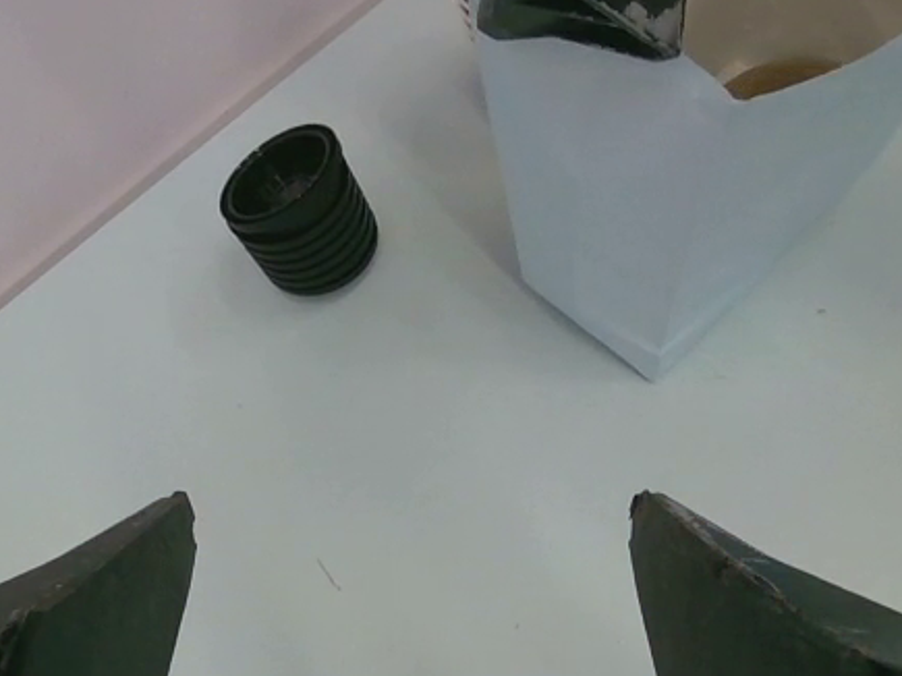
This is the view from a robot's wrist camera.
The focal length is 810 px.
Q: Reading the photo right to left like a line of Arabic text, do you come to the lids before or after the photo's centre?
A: After
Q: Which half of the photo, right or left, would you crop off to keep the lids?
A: Right
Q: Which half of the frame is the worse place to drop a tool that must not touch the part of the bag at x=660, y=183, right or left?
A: Right
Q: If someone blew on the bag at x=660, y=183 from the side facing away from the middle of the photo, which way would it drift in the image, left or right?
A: Left
